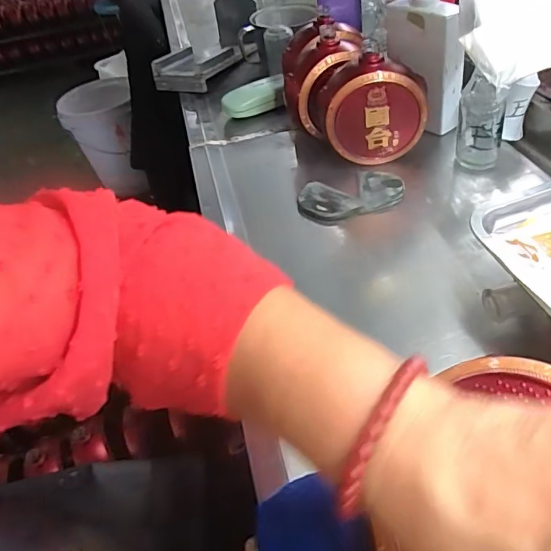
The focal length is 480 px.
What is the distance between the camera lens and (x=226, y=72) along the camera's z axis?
0.895 m

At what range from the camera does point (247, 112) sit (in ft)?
2.502

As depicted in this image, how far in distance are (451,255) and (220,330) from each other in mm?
346

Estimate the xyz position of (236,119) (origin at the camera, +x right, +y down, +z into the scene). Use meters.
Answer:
(-0.060, -0.261, 0.774)

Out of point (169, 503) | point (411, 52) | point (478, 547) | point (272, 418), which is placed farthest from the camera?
point (411, 52)

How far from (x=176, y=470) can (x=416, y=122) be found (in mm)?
467

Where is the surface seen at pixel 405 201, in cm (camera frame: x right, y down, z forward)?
(16.3, -9.4, 56.6)

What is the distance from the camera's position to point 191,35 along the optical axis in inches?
49.73

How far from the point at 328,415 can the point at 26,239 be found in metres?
0.168

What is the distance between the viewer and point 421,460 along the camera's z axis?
6.95 inches

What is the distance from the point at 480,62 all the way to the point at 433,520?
1.303 feet

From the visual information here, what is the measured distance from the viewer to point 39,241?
256 mm

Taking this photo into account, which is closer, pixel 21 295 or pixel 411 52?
pixel 21 295

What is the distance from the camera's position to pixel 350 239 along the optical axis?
55.5 cm

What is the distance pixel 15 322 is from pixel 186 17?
1.266m

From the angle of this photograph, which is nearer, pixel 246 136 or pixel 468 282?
pixel 468 282

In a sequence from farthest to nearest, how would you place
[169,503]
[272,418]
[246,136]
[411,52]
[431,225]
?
[246,136] > [411,52] > [431,225] > [169,503] > [272,418]

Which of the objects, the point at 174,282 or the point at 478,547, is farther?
the point at 174,282

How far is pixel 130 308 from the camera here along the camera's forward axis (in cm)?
26.5

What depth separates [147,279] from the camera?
0.267 m

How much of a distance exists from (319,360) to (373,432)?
39 mm

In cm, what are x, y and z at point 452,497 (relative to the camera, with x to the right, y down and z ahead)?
(6.1, 7.3, 16.7)

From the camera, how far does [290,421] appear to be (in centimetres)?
21.0
